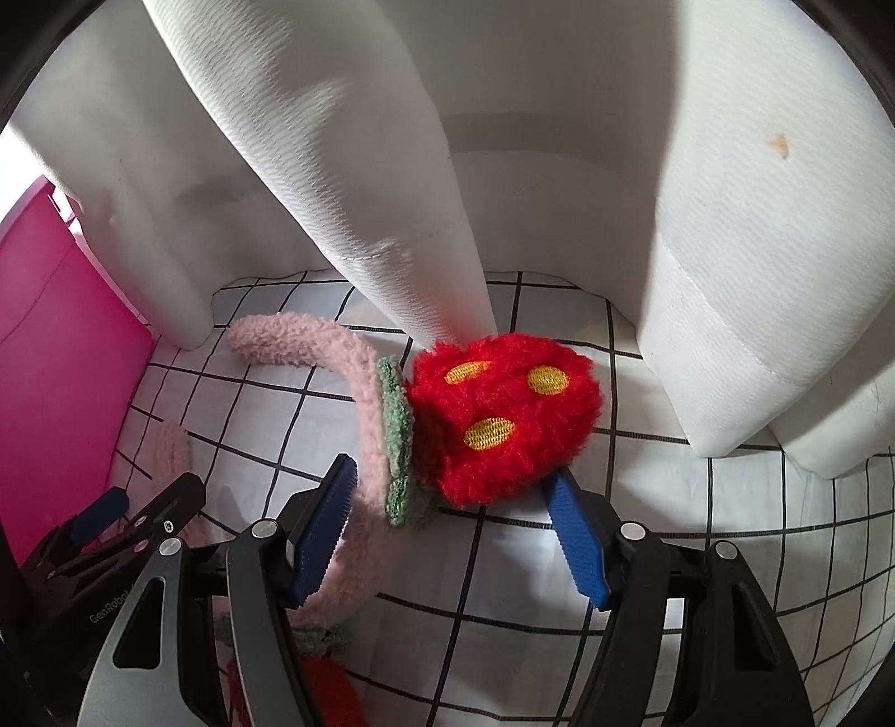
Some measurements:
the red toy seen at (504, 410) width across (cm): 6.1
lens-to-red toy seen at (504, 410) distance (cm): 10.6
